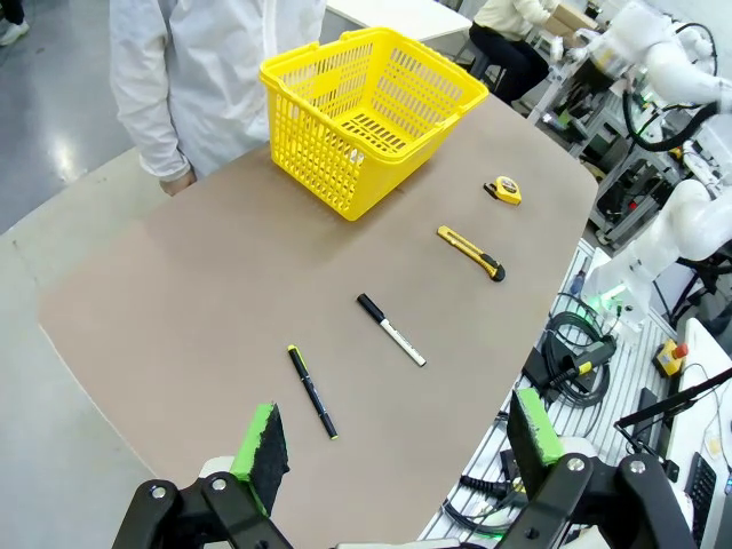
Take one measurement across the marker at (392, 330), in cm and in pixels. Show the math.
Real size ~ 13.7 cm
Edge pixels: (359, 295), (424, 363)
Size in the image = sqrt((424 - 359)**2 + (363 - 295)**2) = 94 px
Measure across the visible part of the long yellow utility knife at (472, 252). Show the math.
Real size ~ 14.4 cm
Edge pixels: (442, 226), (503, 278)
Size in the image = sqrt((503 - 442)**2 + (278 - 226)**2) = 80 px
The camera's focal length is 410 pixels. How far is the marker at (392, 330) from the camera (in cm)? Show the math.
Depth = focal length * real size / size in the image = 410 * 13.7 / 94 = 59.8 cm
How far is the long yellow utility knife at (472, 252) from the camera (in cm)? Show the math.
Depth = focal length * real size / size in the image = 410 * 14.4 / 80 = 73.8 cm
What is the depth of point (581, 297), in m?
0.979
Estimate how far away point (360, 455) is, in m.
0.503
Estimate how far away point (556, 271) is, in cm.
78.5
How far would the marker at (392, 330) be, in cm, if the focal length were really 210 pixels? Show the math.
Depth = focal length * real size / size in the image = 210 * 13.7 / 94 = 30.6 cm
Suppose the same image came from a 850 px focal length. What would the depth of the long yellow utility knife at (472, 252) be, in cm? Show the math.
Depth = focal length * real size / size in the image = 850 * 14.4 / 80 = 153.0 cm
